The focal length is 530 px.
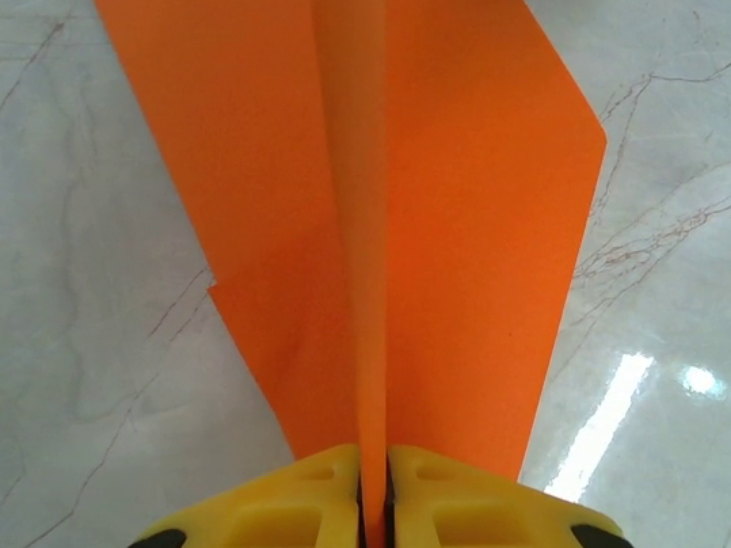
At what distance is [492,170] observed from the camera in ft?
0.403

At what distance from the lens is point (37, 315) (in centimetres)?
10.9

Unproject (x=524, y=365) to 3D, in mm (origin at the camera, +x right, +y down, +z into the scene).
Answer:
(34, 20, 114)

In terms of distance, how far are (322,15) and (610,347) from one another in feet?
0.339

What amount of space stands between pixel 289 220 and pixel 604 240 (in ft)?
0.237

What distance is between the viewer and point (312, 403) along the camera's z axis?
0.109 metres

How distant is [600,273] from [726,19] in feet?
0.265

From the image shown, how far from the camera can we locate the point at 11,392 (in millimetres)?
106

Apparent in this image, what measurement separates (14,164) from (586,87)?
0.134 metres

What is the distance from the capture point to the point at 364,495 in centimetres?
7.4

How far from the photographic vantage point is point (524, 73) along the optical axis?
0.129 m

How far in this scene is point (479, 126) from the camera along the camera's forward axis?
125 mm

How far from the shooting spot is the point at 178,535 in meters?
0.064

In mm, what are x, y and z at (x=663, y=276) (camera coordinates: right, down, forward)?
(69, 0, 122)

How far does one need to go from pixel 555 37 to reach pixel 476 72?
24mm

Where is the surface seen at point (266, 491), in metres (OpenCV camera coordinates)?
(-0.014, 0.030, 0.073)

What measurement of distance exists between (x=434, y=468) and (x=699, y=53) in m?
0.127

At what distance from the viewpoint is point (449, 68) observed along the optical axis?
0.419 ft
